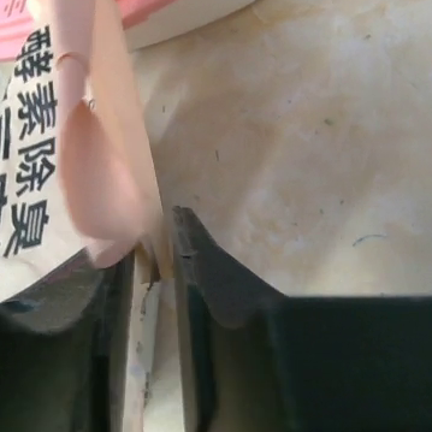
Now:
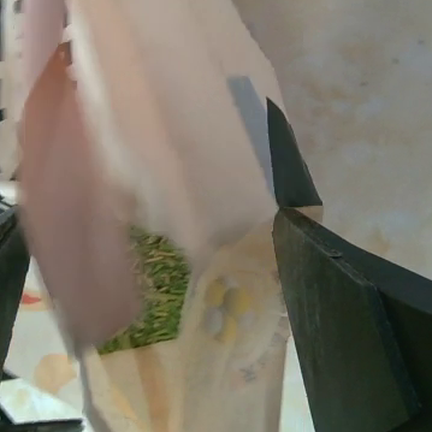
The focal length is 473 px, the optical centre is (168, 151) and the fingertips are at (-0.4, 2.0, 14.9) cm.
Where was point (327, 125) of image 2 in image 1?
[261, 251]
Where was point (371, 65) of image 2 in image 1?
[302, 210]
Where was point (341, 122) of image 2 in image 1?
[272, 250]
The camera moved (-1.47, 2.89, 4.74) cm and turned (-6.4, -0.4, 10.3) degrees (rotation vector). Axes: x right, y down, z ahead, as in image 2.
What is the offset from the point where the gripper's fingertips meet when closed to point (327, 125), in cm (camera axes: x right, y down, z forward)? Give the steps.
In image 1: (261, 251)
Lens distortion: small
With the camera's turn undone = (261, 251) rotated by (6.4, 0.4, -10.3) degrees = (274, 179)
Disparity in y = 179 - 125 = 54 px
Pixels from centre = 179 - 151 = 28 px
Depth = (focal length · move down - pixels from centre · move ahead) / disparity = (473 · 2.89 - 28 · 4.74) / 54 = (1366.97 - 132.72) / 54 = 1234.25 / 54 = 22.9 cm
Right of the camera = (x - centre x) · depth / focal length = (327 - 168) · 22.9 / 473 = 7.7 cm
Down from the camera = (y - centre y) · depth / focal length = (125 - 151) · 22.9 / 473 = -1.3 cm
From the fingertips = (right, down, depth) - fingertips = (7.7, -1.3, 22.9) - (-0.4, 2.0, 14.9) = (8.1, -3.3, 8.0) cm
Is that point where the fingertips would close? no
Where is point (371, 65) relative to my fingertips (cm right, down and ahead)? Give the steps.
In image 1: (302, 210)
Lens distortion: small
With the camera's turn undone = (302, 210) rotated by (6.4, 0.4, -10.3) degrees = (309, 132)
Disparity in y = 132 - 65 = 67 px
Pixels from centre = 132 - 151 = -19 px
Depth = (focal length · move down - pixels from centre · move ahead) / disparity = (473 · 2.89 - (-19) · 4.74) / 67 = (1366.97 - (-90.06)) / 67 = 1457.03 / 67 = 21.7 cm
Right of the camera = (x - centre x) · depth / focal length = (371 - 168) · 21.7 / 473 = 9.3 cm
Down from the camera = (y - centre y) · depth / focal length = (65 - 151) · 21.7 / 473 = -3.9 cm
From the fingertips = (right, down, depth) - fingertips = (9.3, -3.9, 21.7) - (-0.4, 2.0, 14.9) = (9.7, -5.9, 6.8) cm
Is that point where the fingertips would close? no
